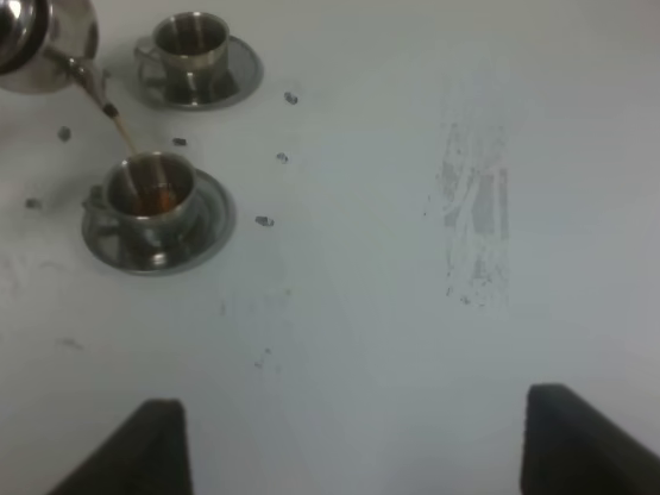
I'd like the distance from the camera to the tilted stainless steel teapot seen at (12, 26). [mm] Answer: 349 mm
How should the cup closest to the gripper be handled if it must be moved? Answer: It should be kept upright and moved slowly so that its contents do not spill.
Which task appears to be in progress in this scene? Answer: A brownish liquid is being poured from a spouted metal vessel into a metal cup.
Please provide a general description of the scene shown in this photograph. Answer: Two metal cups rest on matching saucers on a pale, scuffed surface, and part of a shiny metal vessel with a spout is visible at the upper left. A thin stream of brownish liquid runs from the spout into the nearer cup. Two dark, blurry gripper fingers appear along the bottom edge.
